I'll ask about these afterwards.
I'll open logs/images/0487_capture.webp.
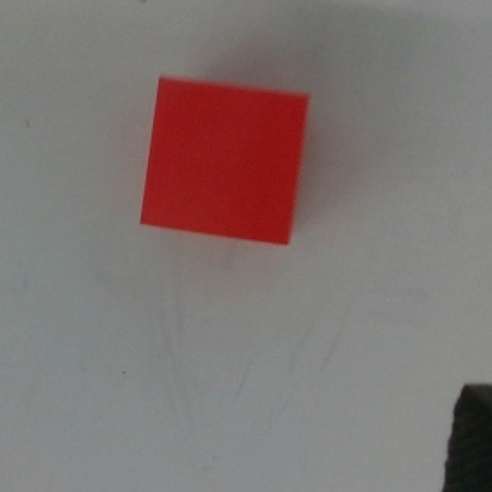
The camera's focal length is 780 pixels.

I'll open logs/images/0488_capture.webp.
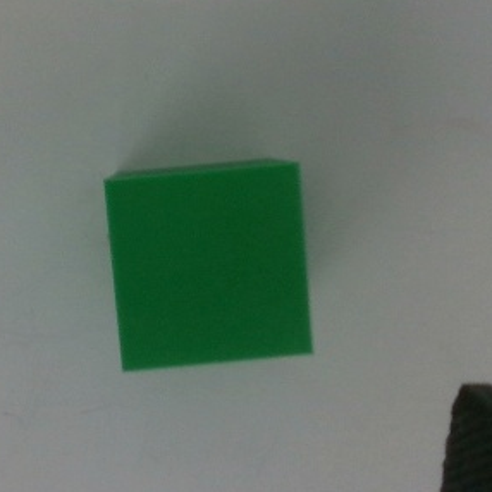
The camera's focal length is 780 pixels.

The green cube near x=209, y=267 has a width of five centimetres.
